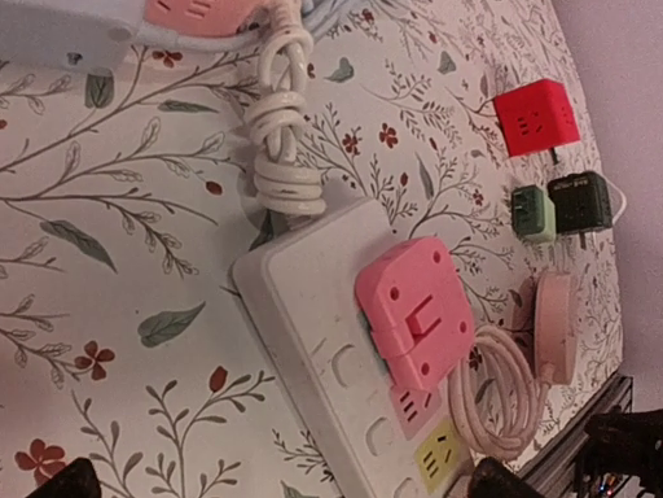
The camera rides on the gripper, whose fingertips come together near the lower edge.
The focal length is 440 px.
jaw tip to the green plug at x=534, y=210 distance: 33.7 centimetres
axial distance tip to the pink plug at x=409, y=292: 10.7 centimetres
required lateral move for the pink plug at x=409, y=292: right
